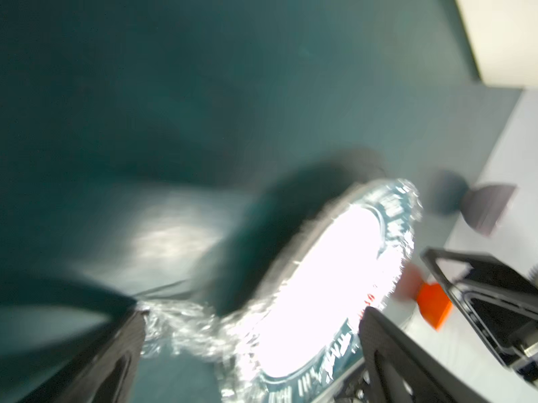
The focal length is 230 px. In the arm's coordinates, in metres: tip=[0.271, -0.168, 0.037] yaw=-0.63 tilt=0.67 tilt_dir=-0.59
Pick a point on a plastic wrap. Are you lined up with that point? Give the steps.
Plastic wrap: pixel (334, 273)
Where the gripper would land if lowered vertically: (217, 281)
Error right in the picture ≈ 0.095 m
Error up in the picture ≈ -0.041 m (measured in the arm's xy plane; from this camera angle, the point appears above the landing spot)
Picture right, in the arm's axes = (cos(yaw), sin(yaw)) = (cos(-0.63), sin(-0.63)) = (0.808, -0.589)
Picture up, in the arm's axes = (-sin(yaw), cos(yaw)) = (0.589, 0.808)
Move = error right × picture right + error up × picture up = 0.095 × (0.808, -0.589) + (-0.041) × (0.589, 0.808) = (0.053, -0.089) m
Target = tip + move = (0.271, -0.168) + (0.053, -0.089) = (0.324, -0.257) m
Distance to move = √(0.053² + (-0.089)²) = 0.104 m
Lined up (within 0.02 m)? 0.104 ≥ 0.02, so no
